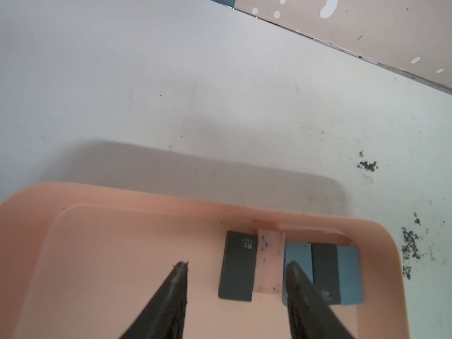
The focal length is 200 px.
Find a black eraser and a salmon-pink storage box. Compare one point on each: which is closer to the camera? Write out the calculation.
Black eraser: at (237, 266), depth ≈ 15.4 cm
Salmon-pink storage box: at (14, 216), depth ≈ 11.3 cm
Comparison: 11.3 < 15.4
Answer: salmon-pink storage box
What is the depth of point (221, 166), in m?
0.18
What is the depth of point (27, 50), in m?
0.17
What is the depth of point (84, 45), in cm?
17.9
